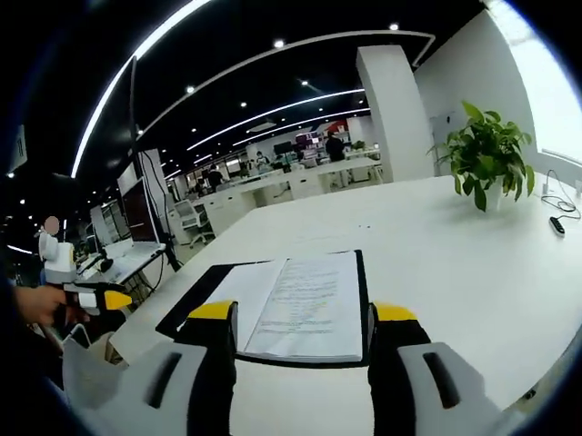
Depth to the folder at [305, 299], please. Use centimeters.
34.7
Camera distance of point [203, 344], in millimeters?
63
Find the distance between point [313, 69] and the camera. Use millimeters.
3063
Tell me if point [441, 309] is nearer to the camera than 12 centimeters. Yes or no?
No
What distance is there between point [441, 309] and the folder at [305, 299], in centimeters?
25.3
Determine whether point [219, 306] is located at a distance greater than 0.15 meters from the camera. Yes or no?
No
